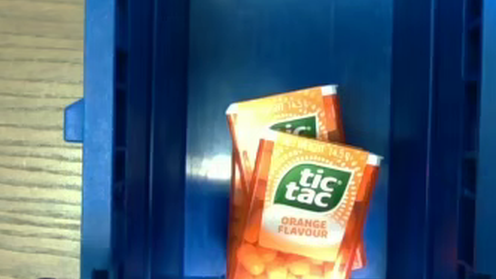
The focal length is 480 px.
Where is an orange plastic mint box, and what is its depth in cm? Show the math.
Position in the image: (316, 176)
Edge pixels: (246, 227), (353, 254)
Span in pixels = sqrt((353 - 246)^2 + (254 - 227)^2) = 110 px
Real span: about 3.3 cm
Depth = focal length * real span / span in pixels = 480 * 3.3 / 110 = 14.4 cm
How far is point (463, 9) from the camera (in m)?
0.12
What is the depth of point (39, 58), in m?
0.20
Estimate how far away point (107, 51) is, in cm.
10.8
